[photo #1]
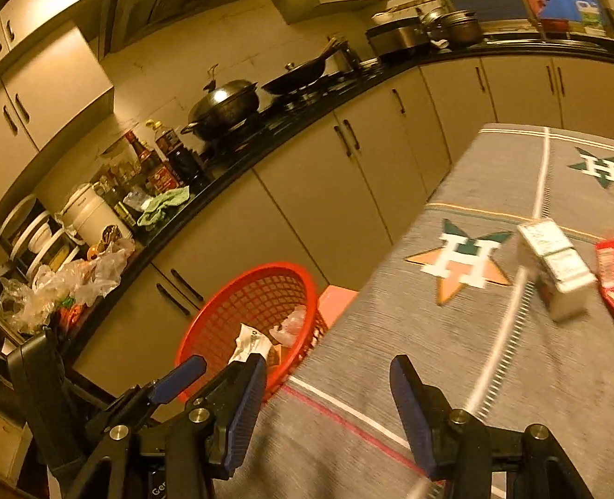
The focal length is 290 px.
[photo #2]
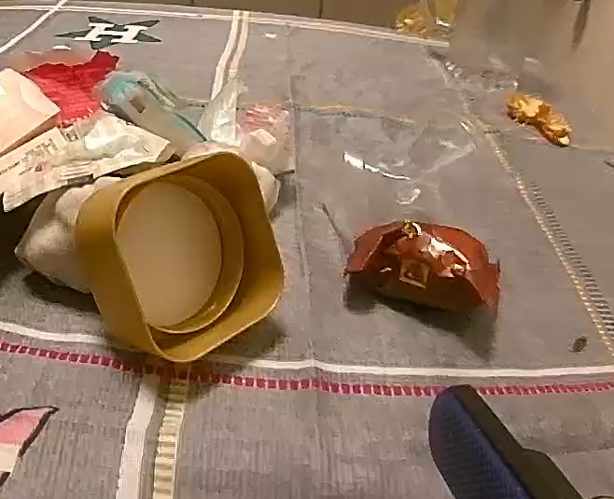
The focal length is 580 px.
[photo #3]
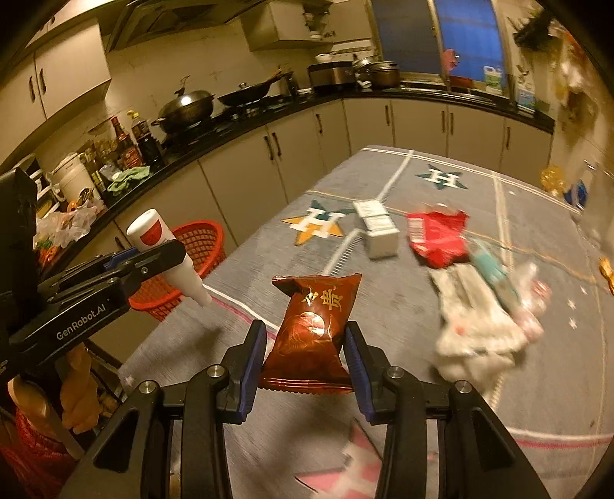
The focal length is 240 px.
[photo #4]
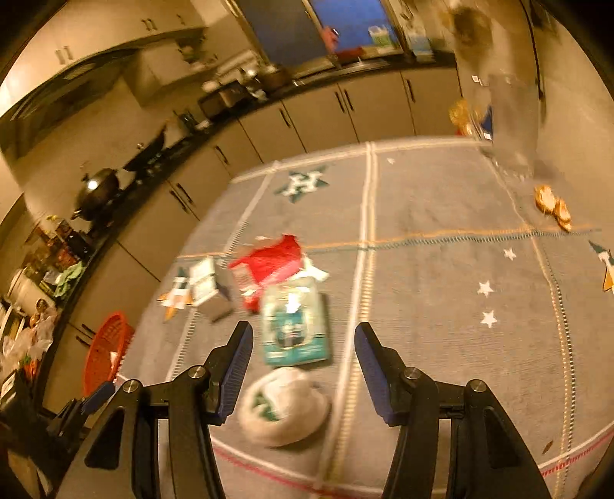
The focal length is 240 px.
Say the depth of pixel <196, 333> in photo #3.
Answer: Roughly 238mm.
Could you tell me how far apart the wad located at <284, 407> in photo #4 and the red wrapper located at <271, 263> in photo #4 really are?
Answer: roughly 171mm
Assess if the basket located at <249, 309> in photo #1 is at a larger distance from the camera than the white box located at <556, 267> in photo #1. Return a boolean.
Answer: True
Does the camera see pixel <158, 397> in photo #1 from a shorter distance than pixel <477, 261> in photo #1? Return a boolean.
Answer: True
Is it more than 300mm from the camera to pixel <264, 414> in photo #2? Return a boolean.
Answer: False
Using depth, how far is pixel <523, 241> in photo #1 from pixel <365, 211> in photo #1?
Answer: 972mm
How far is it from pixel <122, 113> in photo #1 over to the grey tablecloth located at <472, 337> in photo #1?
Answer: Looks like 1355mm.
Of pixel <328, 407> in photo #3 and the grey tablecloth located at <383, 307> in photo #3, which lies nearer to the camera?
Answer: Pixel <328, 407> in photo #3 is the nearer one.
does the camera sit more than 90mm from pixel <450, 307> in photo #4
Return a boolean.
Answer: True
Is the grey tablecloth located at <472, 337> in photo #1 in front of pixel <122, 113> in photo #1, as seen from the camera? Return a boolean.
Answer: True
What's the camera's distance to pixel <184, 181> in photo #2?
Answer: Depth: 202mm.
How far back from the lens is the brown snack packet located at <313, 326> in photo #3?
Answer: Somewhere near 103mm.
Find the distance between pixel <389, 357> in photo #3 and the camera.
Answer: Looks like 184mm.
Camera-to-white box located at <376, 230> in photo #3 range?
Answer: I'd say 251mm.
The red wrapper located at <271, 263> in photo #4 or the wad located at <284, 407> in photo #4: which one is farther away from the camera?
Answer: The more distant is the red wrapper.
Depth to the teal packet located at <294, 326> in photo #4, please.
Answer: Approximately 194mm.
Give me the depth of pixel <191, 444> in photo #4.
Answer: 43mm from the camera.
